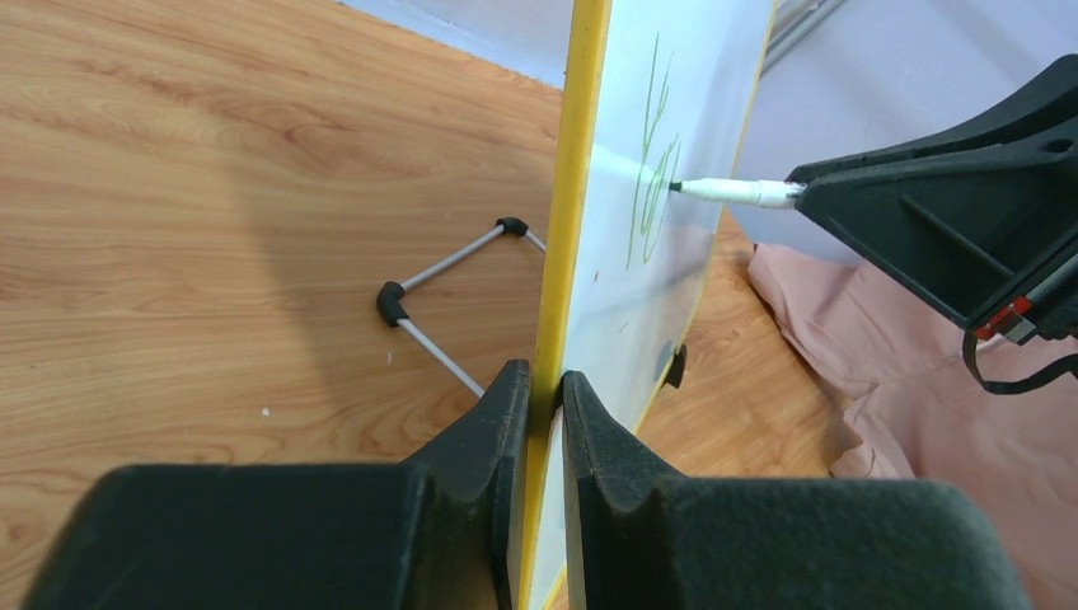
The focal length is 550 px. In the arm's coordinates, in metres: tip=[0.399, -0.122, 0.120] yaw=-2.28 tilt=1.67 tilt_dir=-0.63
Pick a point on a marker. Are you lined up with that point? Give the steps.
Marker: at (765, 193)
Spot straight below the gripper: (546, 378)
Error right in the image: about 0.057 m
Error up in the image: about 0.081 m
Image right, in the arm's axes = (cos(yaw), sin(yaw)) = (cos(-2.28), sin(-2.28)) = (-0.651, -0.759)
Image up, in the arm's axes = (-sin(yaw), cos(yaw)) = (0.759, -0.651)
Move = error right * image right + error up * image up = 0.057 * (-0.651, -0.759) + 0.081 * (0.759, -0.651) = (0.024, -0.096) m
New position = tip + move = (0.399, -0.122) + (0.024, -0.096) = (0.423, -0.218) m
Length of the move = sqrt(0.024^2 + (-0.096)^2) = 0.099 m
Lined up (within 0.02 m)? 0.099 >= 0.02, so no
